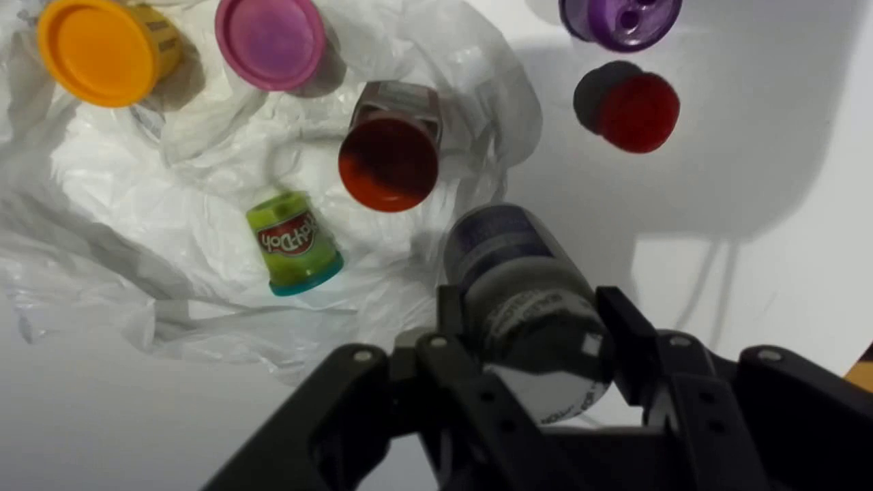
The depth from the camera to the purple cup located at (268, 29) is 9 in.
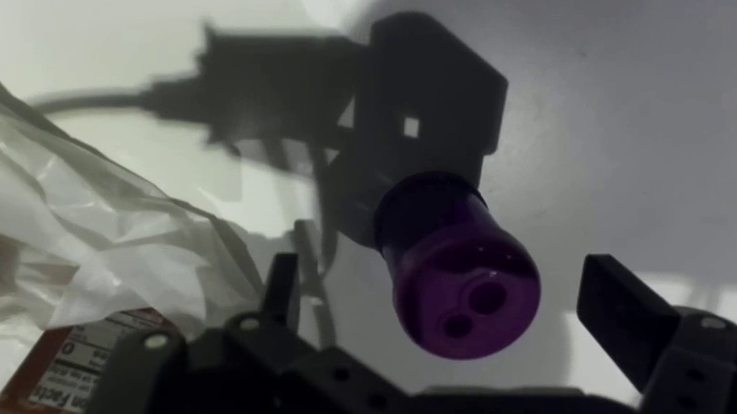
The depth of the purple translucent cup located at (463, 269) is 6 in.
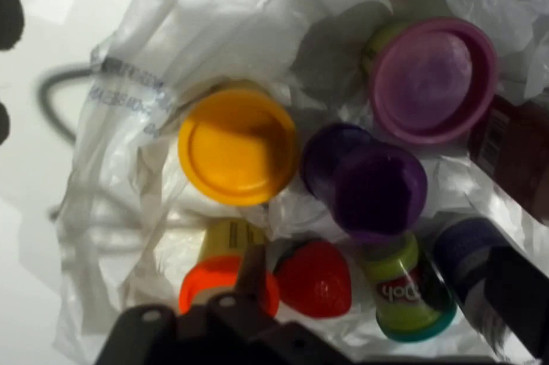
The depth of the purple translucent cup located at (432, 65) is 7 in.
